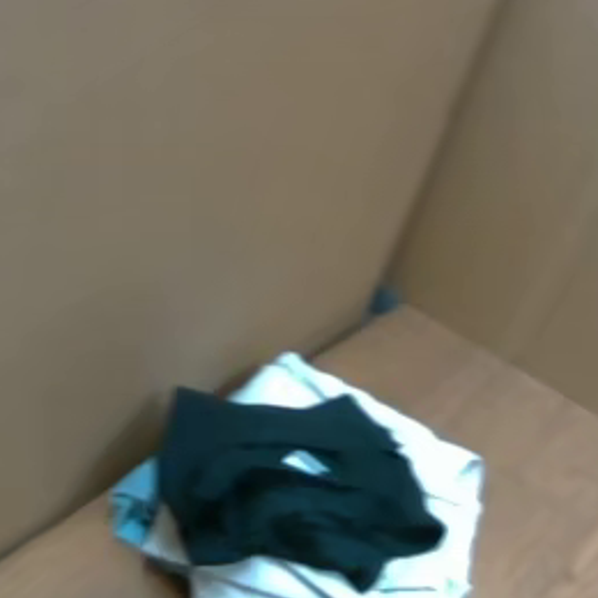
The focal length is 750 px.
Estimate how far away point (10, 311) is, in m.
0.488
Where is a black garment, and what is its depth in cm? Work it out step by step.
Pixel: (288, 486)
Edge pixels: (160, 484), (422, 496)
Size in the image = √((422 − 160)² + (496 − 484)²) = 262 px
Physical size ≈ 21.7 cm
Depth = focal length × physical size ÷ size in the image = 750 × 21.7 ÷ 262 = 62.1 cm
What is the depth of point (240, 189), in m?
0.606
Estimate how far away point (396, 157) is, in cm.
80.2
